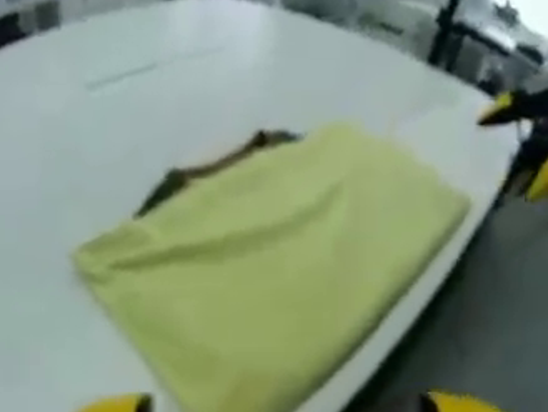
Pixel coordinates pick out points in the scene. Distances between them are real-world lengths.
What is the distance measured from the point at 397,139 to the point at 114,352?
43.2cm

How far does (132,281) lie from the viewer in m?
0.250

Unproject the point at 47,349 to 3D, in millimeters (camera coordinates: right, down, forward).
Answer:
(-167, 98, 204)

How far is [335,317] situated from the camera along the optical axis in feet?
0.799

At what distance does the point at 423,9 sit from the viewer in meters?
2.051

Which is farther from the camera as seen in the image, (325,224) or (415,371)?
(325,224)

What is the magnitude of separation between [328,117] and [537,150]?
0.293 meters

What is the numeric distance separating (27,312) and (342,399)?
9.76 inches

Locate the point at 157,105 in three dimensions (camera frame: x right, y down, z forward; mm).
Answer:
(-165, -145, 474)

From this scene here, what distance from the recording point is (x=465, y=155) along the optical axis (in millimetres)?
474

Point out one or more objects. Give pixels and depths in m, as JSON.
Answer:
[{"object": "chair seat", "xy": [538, 342], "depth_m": 0.244}, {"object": "yellow garment", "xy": [272, 276], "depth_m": 0.268}, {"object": "template", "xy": [217, 162], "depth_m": 0.375}]

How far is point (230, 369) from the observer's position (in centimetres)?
21.2

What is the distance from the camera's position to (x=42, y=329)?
0.215 meters

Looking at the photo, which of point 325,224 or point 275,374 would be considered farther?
point 325,224

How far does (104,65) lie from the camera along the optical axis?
58.9 centimetres

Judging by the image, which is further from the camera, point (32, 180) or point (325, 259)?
point (32, 180)

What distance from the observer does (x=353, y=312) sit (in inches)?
9.78

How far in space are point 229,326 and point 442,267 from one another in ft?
0.674
